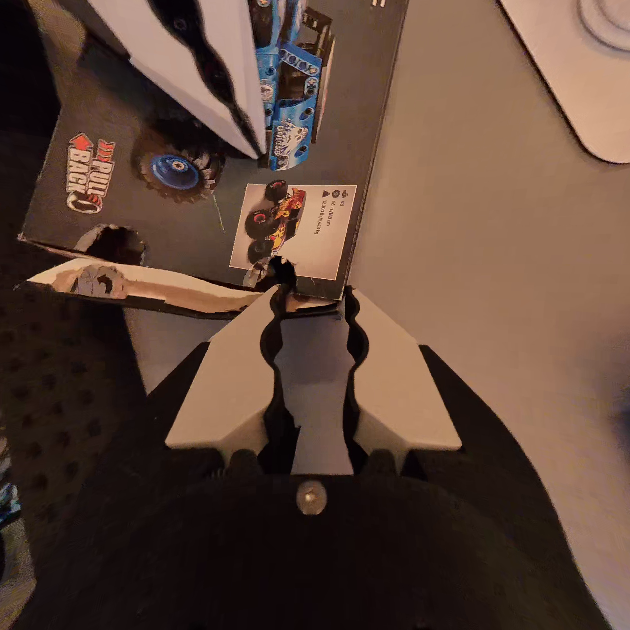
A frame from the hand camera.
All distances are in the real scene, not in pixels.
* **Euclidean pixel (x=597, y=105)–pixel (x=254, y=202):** 26.7 centimetres
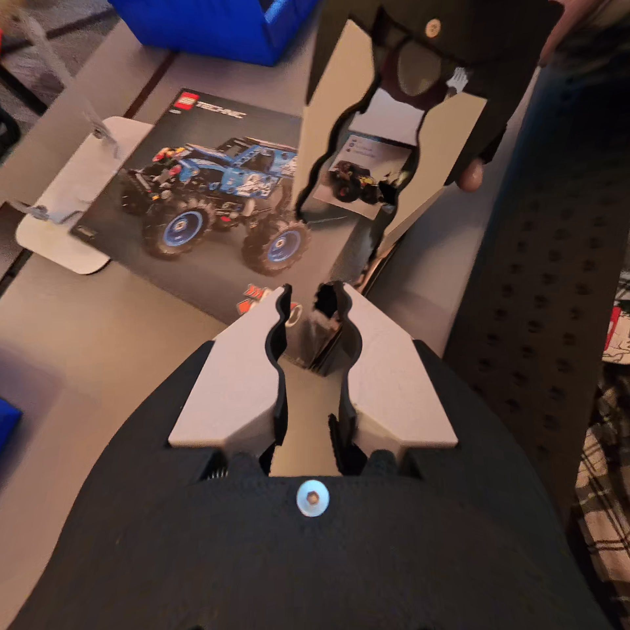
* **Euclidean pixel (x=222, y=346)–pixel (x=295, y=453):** 17.2 centimetres
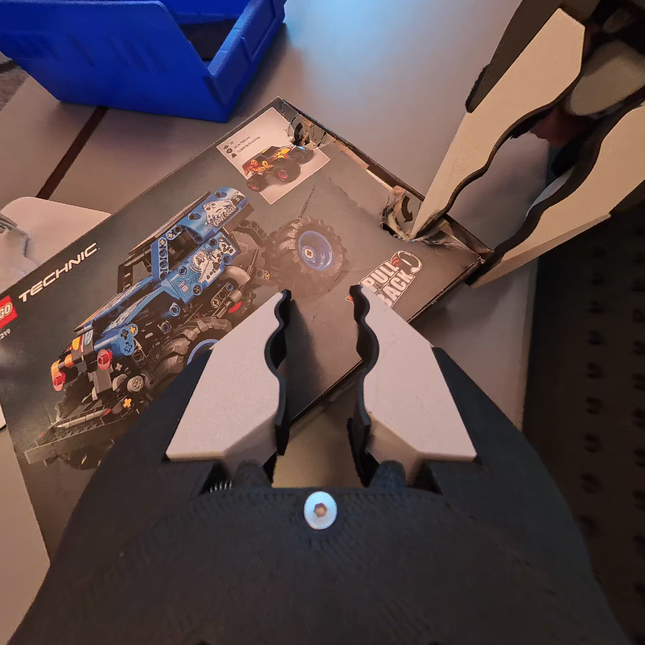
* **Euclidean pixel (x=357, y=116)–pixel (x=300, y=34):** 16.9 centimetres
